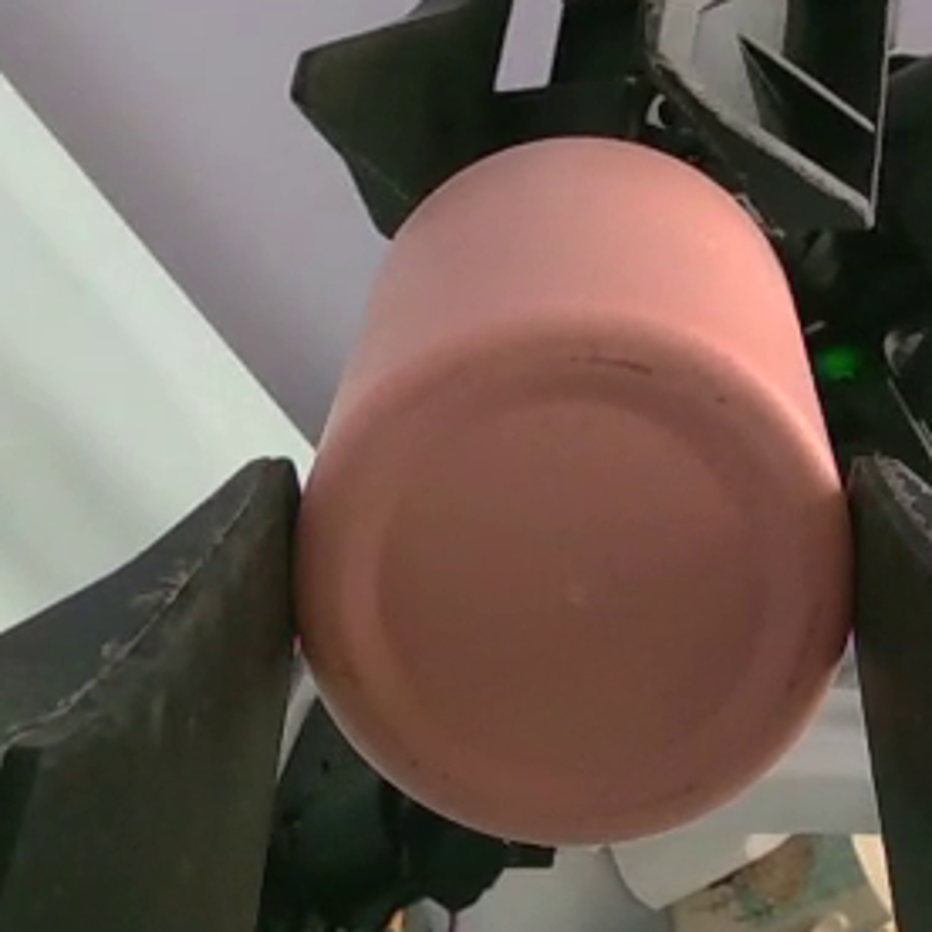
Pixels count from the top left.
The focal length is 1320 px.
> distance camera the salmon-pink cup
A) 5.3 in
B) 3.6 in
A
> 1 in wide hole, the salmon-pink cup pass or not
A) No
B) Yes
A
> Looking at this picture, how long is the salmon-pink cup?
A) 10.8 in
B) 6.2 in
C) 19.0 in
D) 3.5 in
D
